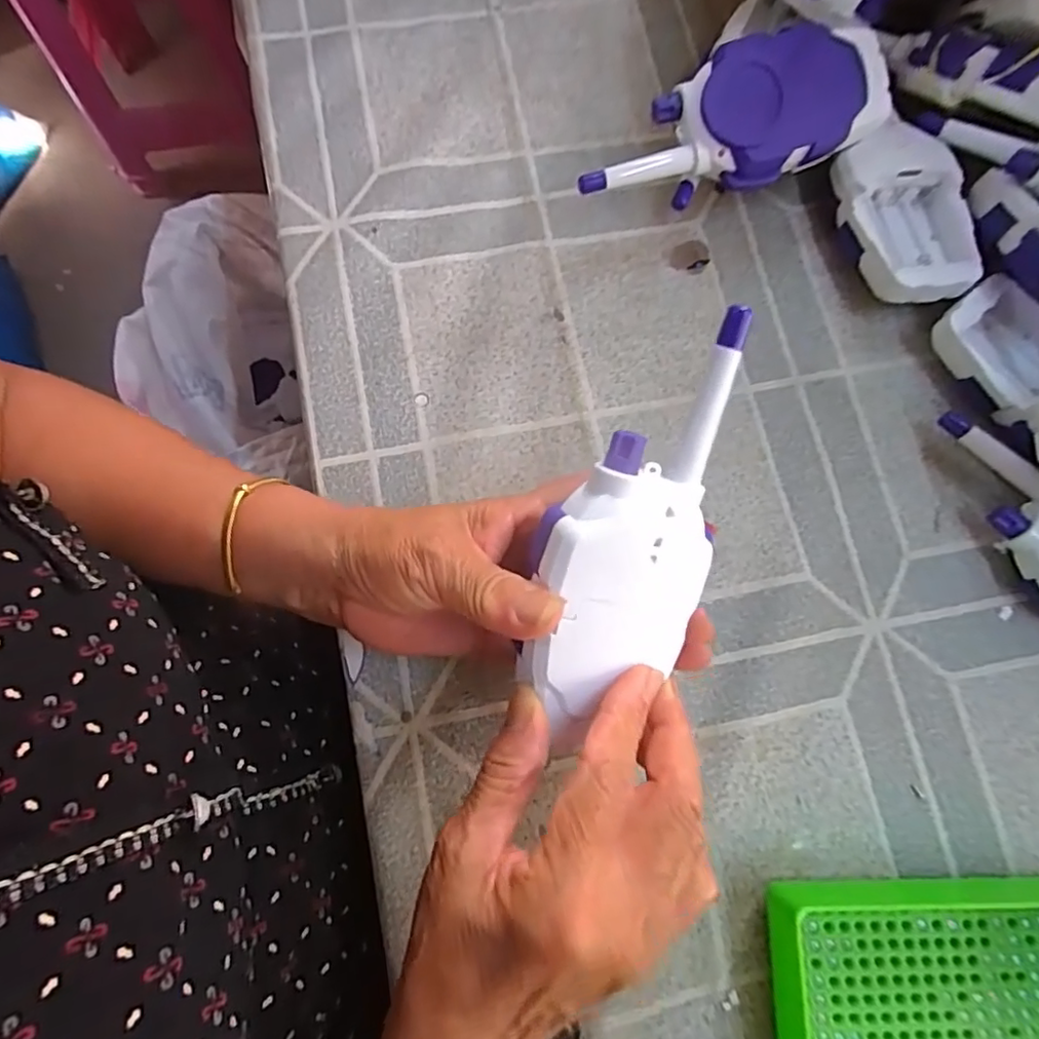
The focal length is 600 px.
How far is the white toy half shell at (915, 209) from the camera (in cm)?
33.8
